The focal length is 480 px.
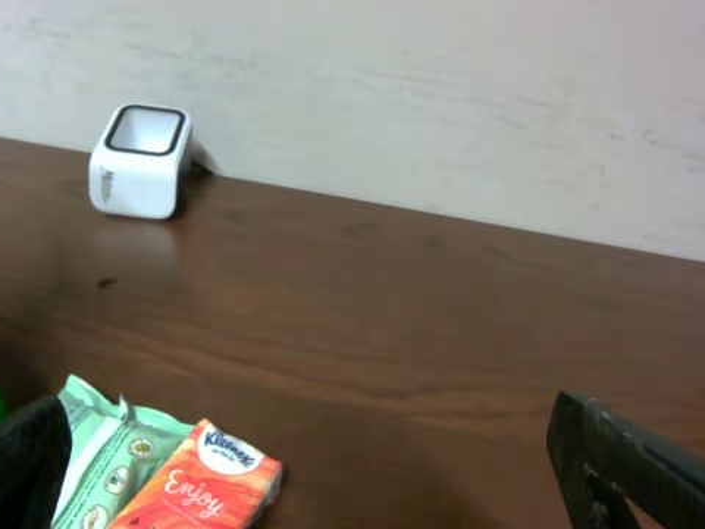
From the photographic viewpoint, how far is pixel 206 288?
39.6cm

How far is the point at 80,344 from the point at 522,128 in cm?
49.3

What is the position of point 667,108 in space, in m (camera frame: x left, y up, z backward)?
(-0.331, 0.166, -0.538)

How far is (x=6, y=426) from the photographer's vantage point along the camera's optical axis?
7.2 centimetres

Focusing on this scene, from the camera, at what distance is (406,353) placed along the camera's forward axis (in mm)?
376

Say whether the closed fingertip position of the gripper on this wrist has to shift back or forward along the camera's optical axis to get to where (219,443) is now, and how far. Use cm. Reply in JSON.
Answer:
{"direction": "forward", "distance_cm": 14.1}

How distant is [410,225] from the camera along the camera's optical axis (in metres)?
0.575

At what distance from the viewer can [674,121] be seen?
544mm

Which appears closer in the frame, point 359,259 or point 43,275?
point 43,275

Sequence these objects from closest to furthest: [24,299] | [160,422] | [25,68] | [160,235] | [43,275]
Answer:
[160,422]
[24,299]
[43,275]
[160,235]
[25,68]

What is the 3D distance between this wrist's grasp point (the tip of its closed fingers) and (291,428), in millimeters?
212

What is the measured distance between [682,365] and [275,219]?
40.1 cm

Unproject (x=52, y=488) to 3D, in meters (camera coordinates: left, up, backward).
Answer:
(0.056, -0.042, -0.084)

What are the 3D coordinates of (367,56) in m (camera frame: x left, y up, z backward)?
(-0.016, 0.226, -0.521)

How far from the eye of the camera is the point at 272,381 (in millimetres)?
324

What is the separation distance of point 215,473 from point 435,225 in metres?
0.428

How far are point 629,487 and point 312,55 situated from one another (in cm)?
52.6

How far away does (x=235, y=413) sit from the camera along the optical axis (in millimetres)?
294

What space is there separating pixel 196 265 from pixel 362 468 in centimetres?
23.6

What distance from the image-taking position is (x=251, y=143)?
57.7 cm

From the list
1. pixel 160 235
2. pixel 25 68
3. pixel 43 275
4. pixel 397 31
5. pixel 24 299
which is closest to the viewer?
pixel 24 299

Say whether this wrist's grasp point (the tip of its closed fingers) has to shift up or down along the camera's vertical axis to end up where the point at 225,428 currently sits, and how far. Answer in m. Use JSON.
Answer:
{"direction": "down", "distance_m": 0.065}

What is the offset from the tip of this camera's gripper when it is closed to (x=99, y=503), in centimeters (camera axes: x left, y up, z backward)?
(10.2, -7.2, -10.6)

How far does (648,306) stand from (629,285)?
0.122 ft

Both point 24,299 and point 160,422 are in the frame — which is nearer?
point 160,422

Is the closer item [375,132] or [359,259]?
[359,259]

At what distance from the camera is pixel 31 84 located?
55.1 centimetres
